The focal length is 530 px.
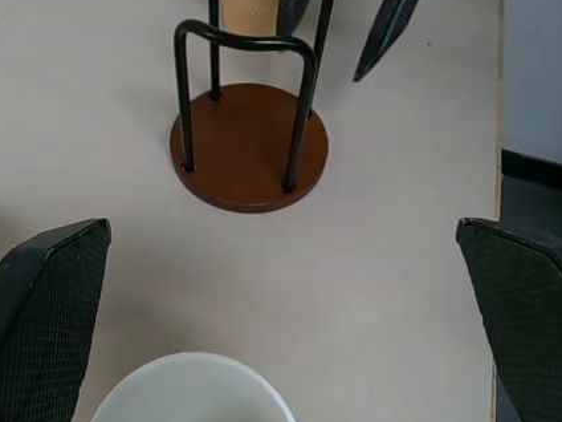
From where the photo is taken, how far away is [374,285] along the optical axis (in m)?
0.31

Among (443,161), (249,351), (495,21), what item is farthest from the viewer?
(495,21)

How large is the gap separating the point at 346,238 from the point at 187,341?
0.11 m

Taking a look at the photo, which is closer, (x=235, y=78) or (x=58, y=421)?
(x=58, y=421)

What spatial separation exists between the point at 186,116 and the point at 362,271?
13.5 centimetres

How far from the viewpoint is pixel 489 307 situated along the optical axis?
0.319 feet

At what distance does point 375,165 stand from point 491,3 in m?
0.21

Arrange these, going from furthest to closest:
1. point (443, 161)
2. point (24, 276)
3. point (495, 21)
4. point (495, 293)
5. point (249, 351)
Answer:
1. point (495, 21)
2. point (443, 161)
3. point (249, 351)
4. point (495, 293)
5. point (24, 276)

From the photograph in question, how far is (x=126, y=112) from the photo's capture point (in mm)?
356

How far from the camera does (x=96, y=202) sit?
319 mm

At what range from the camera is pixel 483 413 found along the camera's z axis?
0.913 feet

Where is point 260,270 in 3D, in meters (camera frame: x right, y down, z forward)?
(-0.012, 0.034, 0.306)

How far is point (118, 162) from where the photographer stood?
1.100 ft

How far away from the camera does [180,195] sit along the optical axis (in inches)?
12.84

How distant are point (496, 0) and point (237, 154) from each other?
278 millimetres

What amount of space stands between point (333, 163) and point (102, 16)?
22.6cm

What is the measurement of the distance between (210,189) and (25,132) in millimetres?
140

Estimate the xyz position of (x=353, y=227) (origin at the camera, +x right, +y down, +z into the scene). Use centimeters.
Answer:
(4.3, 1.0, 32.6)

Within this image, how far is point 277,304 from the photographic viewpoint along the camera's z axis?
0.30 m

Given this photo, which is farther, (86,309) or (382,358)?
(382,358)

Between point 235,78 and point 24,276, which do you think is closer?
point 24,276

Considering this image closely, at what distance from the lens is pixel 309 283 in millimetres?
305

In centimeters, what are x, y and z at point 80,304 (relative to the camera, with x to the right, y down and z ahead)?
(-3.3, 1.6, 8.4)
